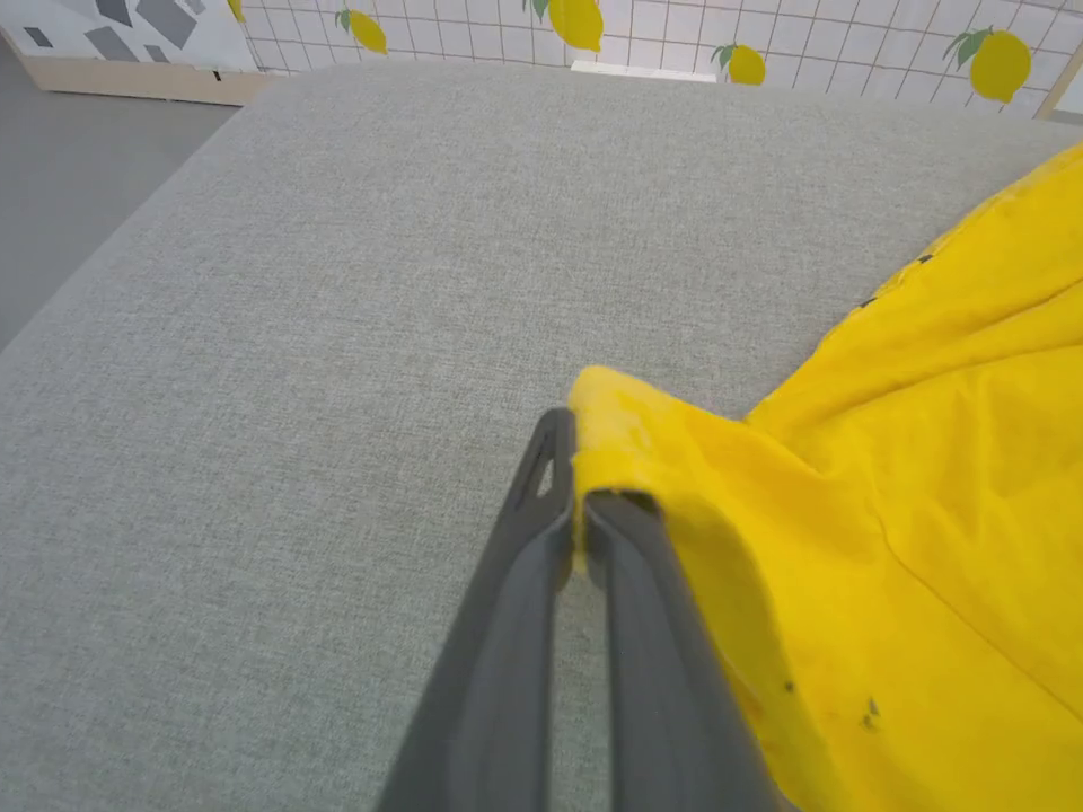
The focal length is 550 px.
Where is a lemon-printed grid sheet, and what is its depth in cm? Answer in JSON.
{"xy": [874, 49], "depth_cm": 72.4}
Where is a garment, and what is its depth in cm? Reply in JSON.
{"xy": [975, 522], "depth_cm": 16.4}
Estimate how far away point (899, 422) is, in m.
0.182
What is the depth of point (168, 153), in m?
0.936
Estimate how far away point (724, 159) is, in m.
0.292
